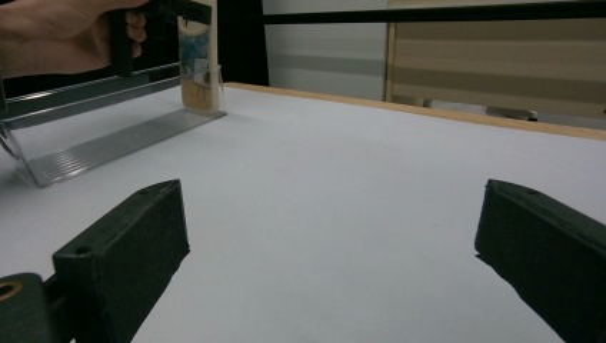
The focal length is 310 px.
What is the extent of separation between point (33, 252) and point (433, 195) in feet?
1.03

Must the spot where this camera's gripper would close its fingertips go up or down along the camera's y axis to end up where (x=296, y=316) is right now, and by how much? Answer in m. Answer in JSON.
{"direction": "down", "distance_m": 0.073}

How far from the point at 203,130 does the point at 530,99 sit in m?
1.34

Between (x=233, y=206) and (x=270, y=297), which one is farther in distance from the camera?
(x=233, y=206)

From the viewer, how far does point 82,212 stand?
0.27 metres

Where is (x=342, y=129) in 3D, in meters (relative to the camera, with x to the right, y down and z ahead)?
(0.051, -0.054, 0.397)

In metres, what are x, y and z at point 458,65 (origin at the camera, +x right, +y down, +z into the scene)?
(0.663, -0.452, 1.313)

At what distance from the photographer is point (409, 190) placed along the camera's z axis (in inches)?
10.59

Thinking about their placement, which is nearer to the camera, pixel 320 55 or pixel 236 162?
pixel 236 162

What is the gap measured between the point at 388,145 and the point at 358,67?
1.29m

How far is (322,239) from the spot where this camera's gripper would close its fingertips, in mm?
118

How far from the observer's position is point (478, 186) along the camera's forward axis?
0.873 ft

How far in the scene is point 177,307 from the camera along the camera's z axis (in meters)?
0.18

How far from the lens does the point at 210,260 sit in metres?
0.21

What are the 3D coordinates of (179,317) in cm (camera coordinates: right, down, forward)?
(-6.9, 8.3, 17.4)

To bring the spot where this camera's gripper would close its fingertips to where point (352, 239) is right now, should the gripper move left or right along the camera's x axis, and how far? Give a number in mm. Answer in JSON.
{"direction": "right", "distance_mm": 27}

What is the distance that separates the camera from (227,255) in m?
0.21

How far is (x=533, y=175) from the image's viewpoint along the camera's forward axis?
0.28 meters

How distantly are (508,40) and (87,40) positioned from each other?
4.467 feet

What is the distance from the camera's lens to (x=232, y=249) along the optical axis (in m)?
0.22

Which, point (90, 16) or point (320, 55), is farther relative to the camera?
point (320, 55)

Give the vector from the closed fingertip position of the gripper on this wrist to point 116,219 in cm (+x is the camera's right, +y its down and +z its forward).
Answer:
(-5.0, 0.4, -4.3)

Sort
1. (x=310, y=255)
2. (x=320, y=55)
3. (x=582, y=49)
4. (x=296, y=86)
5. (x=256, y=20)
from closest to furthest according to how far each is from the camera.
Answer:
(x=310, y=255) < (x=582, y=49) < (x=256, y=20) < (x=320, y=55) < (x=296, y=86)

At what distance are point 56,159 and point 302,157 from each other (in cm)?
25.5

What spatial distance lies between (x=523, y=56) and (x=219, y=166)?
1.32 metres

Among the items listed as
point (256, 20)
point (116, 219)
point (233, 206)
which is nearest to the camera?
point (116, 219)

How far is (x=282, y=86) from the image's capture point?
6.108ft
